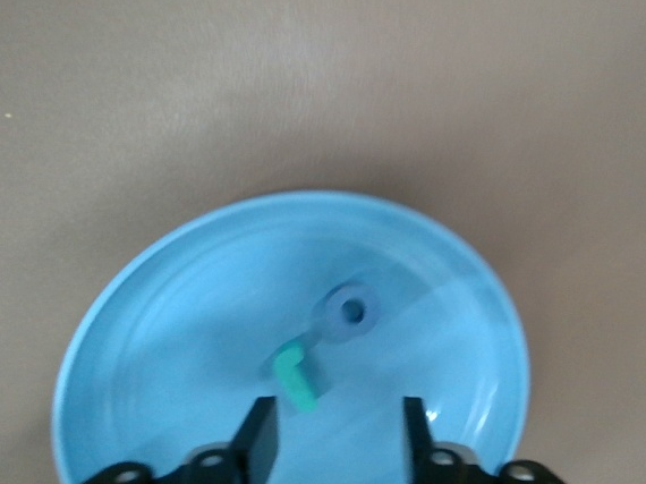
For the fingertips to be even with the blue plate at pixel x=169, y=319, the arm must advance 0.022m.
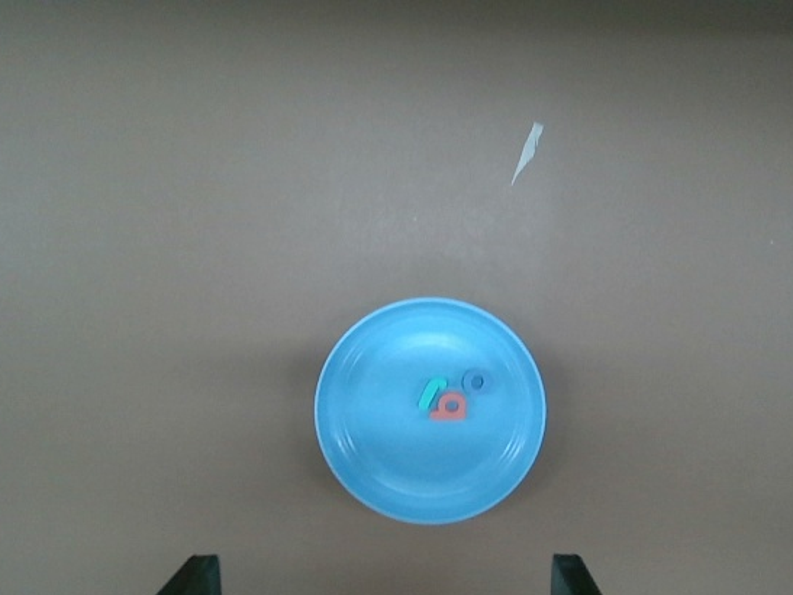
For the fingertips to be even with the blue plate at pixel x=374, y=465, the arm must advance 0.335m.
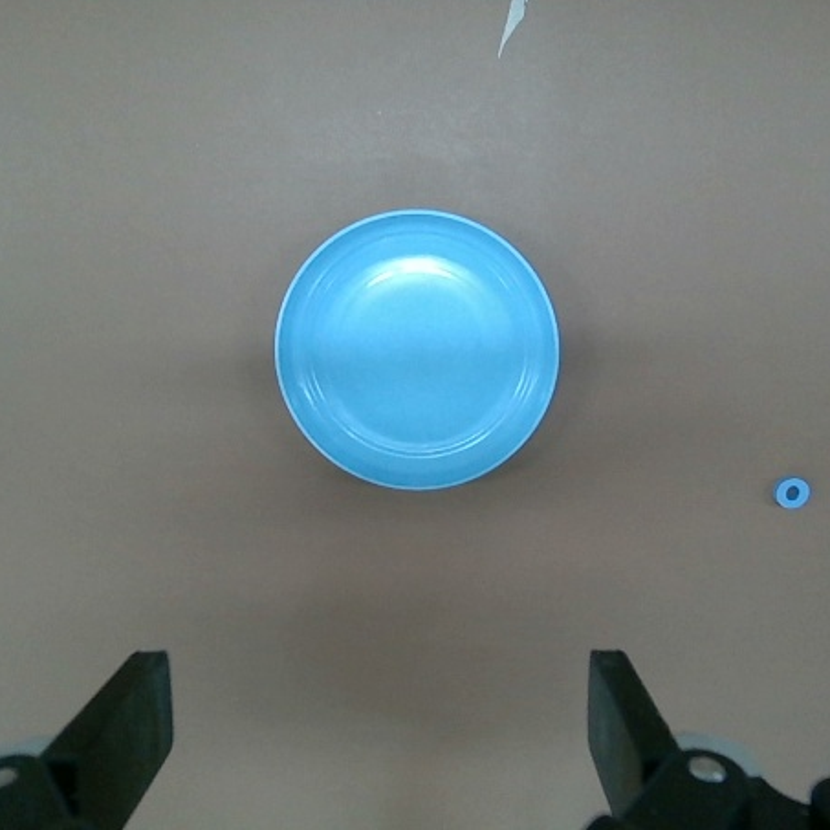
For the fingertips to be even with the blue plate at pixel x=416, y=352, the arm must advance 0.357m.
